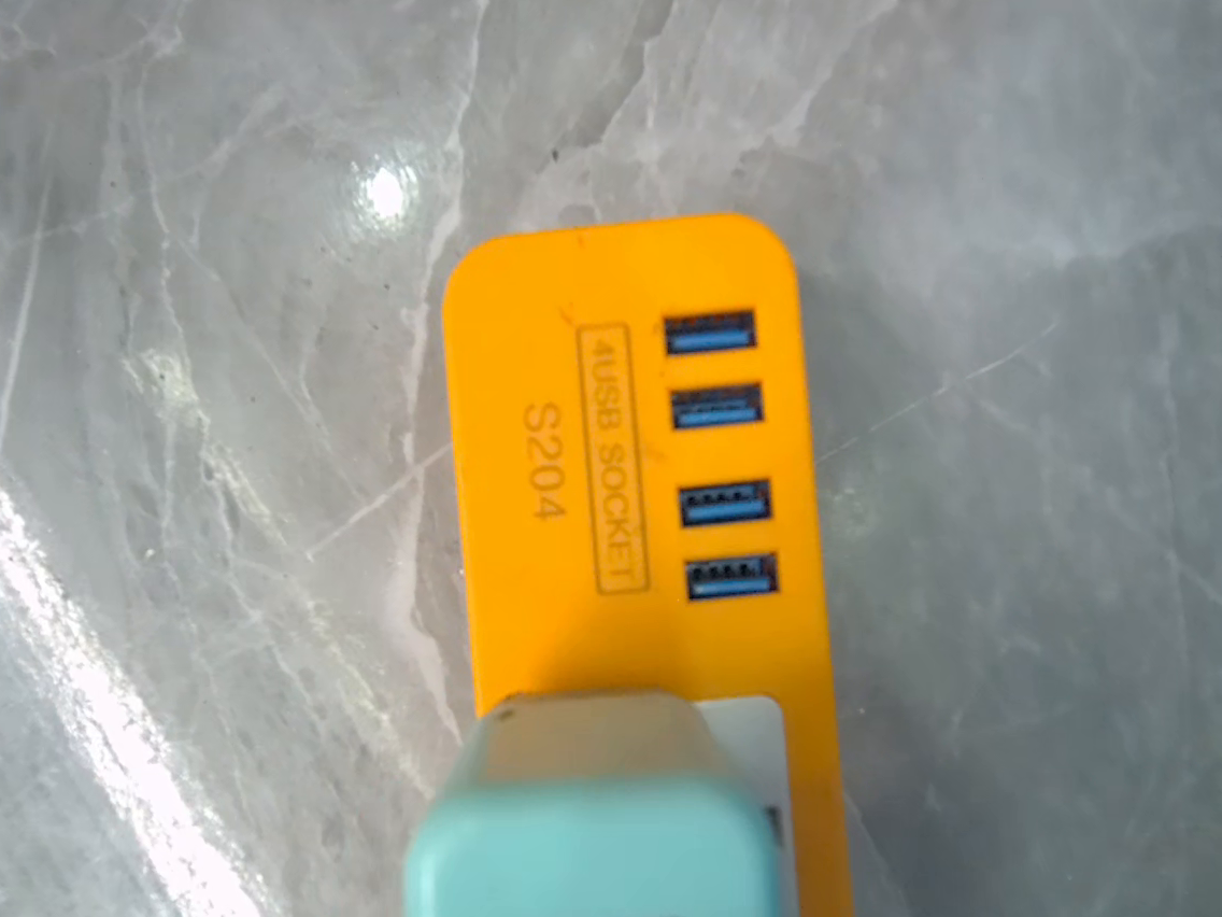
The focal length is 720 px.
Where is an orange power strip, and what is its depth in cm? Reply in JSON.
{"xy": [621, 335], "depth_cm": 9.8}
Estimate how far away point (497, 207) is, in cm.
12.9
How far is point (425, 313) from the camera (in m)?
0.129
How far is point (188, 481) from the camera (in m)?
0.129
